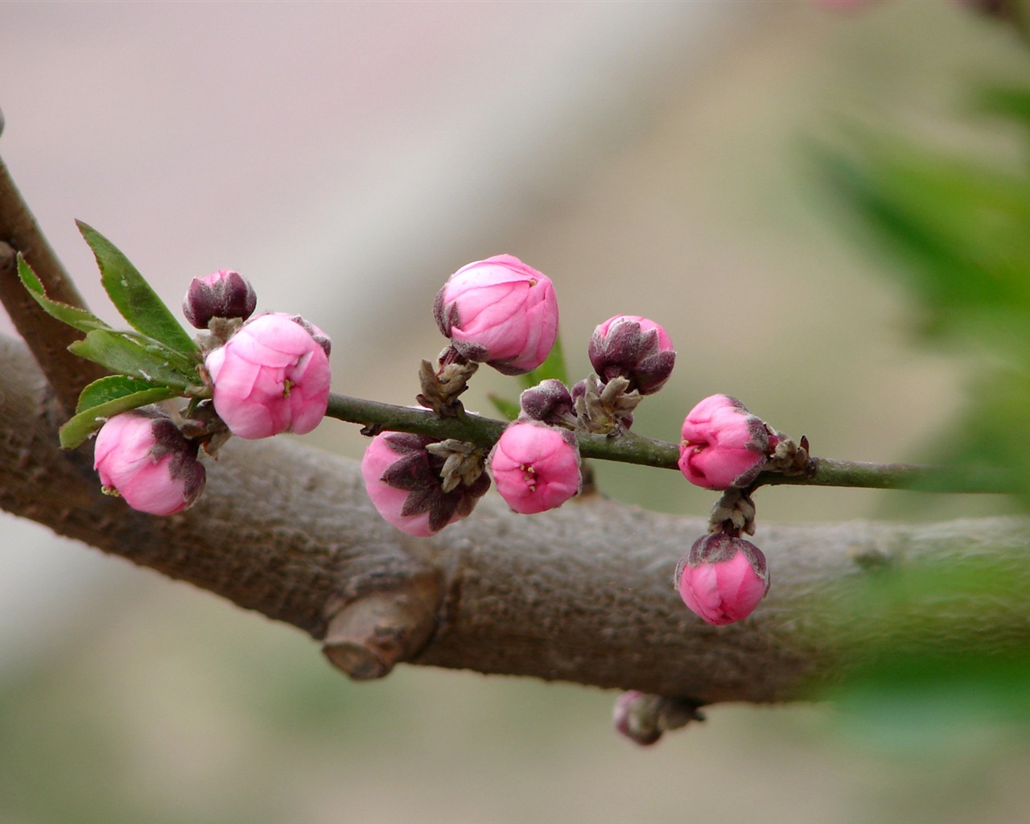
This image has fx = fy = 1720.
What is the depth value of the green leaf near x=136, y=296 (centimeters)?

18.4 cm from the camera.

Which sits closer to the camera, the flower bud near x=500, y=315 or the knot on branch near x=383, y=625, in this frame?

The flower bud, it seems.

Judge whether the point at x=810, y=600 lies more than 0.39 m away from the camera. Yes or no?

No.

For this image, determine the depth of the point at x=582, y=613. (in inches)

Roughly 10.0 in.

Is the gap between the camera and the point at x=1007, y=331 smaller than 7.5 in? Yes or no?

Yes.

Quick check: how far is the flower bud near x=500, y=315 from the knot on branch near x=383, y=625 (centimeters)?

Estimated: 7.6 cm.

